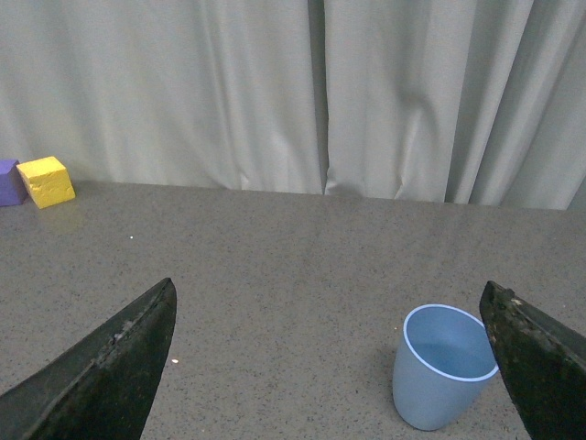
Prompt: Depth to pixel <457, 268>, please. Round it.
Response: about 54 centimeters

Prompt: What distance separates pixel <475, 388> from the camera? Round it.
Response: about 27 centimeters

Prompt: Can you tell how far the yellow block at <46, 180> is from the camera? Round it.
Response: about 60 centimeters

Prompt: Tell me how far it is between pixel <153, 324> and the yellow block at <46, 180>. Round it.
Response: about 64 centimeters

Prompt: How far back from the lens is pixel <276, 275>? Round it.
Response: about 50 centimeters

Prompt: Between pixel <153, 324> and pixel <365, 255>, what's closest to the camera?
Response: pixel <153, 324>

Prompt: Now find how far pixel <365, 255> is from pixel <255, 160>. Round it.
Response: about 27 centimeters

